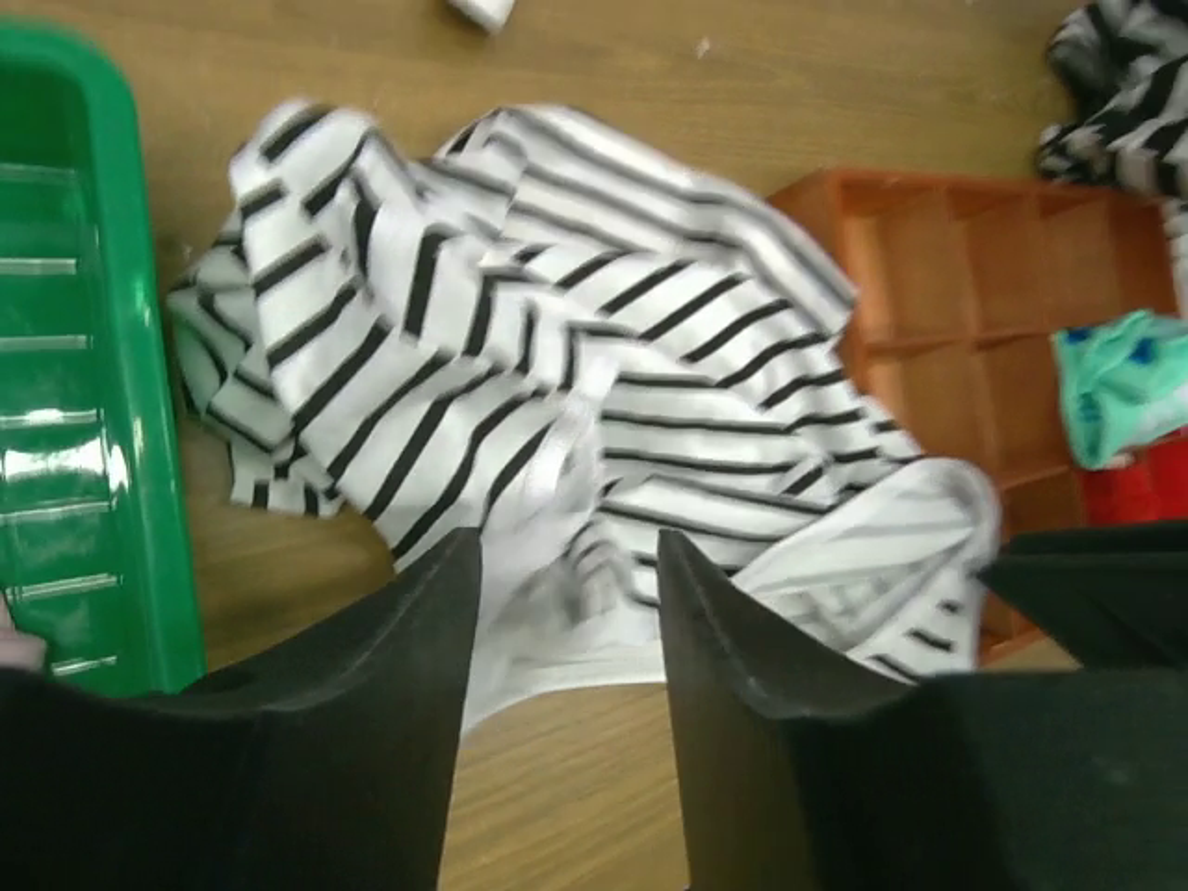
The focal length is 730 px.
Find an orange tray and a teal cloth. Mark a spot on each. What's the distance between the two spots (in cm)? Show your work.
Orange tray: pixel (925, 255), depth ≈ 40.5 cm
Teal cloth: pixel (1123, 370), depth ≈ 42.0 cm
Gap in the image plane ≈ 13.9 cm
Depth gap = 42.0 − 40.5 = 1.5 cm
Distance = √(gap in the image plane² + depth gap²) = √(13.9² + 1.5²) = 14.0 cm
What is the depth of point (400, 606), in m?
0.100
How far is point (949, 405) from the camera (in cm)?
40.6
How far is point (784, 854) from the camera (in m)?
0.062
